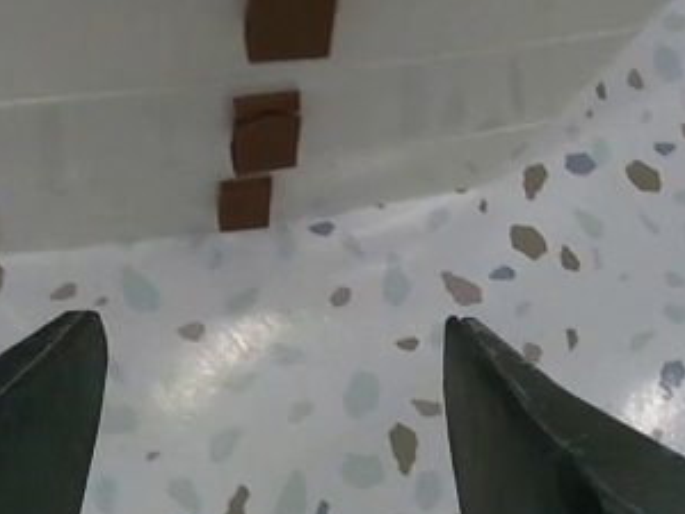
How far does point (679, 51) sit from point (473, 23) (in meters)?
0.256

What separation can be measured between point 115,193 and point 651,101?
0.276 m

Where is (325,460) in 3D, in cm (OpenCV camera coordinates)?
(-0.7, 8.4, 37.7)

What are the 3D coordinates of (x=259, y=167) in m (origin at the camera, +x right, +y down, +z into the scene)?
(-0.029, -0.031, 0.309)

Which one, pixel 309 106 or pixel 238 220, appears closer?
pixel 309 106

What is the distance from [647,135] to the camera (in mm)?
443

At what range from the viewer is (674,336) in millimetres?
418

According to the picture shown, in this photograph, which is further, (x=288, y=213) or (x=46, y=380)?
(x=288, y=213)

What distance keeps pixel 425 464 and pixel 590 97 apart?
198 millimetres

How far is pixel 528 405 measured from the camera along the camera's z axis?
10.4cm

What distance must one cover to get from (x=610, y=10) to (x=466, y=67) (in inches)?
1.81

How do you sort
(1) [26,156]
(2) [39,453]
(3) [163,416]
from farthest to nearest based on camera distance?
(3) [163,416]
(1) [26,156]
(2) [39,453]

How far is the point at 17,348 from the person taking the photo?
12.1 cm

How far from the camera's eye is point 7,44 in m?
0.207

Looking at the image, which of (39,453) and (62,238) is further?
(62,238)

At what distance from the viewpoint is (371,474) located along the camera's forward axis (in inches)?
14.91

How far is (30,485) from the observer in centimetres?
11.2

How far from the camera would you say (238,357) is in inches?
15.01

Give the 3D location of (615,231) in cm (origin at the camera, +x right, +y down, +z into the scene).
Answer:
(12.9, -1.2, 42.6)

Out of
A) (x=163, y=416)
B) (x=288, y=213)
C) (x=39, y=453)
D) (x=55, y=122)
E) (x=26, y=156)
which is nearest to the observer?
(x=39, y=453)

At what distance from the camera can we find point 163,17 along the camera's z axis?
8.20 inches

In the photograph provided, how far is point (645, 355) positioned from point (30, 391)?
1.151ft

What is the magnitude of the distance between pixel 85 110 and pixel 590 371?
0.847 feet
